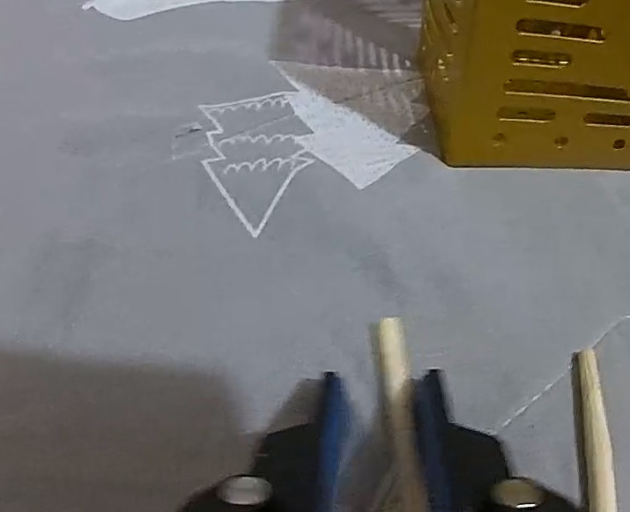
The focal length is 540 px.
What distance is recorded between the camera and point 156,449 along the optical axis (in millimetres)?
119

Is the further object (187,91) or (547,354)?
(187,91)

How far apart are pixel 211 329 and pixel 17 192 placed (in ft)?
0.31

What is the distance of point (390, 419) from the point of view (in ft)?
0.40

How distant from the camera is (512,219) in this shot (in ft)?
0.52

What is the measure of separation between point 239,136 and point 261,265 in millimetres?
55

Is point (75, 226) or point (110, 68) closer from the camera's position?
point (75, 226)

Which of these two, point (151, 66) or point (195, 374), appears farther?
point (151, 66)

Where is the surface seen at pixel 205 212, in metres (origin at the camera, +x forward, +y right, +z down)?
(0.162, -0.033, -0.013)

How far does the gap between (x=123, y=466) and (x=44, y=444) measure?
0.02 meters

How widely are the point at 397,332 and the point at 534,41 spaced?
90mm

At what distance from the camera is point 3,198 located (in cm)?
17.1

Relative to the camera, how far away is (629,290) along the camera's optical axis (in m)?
0.14

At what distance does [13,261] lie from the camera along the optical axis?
0.504 feet

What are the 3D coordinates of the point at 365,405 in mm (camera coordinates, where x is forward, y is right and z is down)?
(124, 11, 35)

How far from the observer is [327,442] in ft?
0.32

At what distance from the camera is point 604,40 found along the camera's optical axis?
13.4 cm

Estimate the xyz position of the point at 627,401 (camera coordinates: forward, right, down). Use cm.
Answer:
(11.8, 7.8, 3.7)

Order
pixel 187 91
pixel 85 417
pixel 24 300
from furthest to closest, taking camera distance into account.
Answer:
1. pixel 187 91
2. pixel 24 300
3. pixel 85 417

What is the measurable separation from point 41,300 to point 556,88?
0.17m

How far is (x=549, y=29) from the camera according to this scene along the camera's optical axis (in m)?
0.13

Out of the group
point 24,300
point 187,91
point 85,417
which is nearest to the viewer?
point 85,417
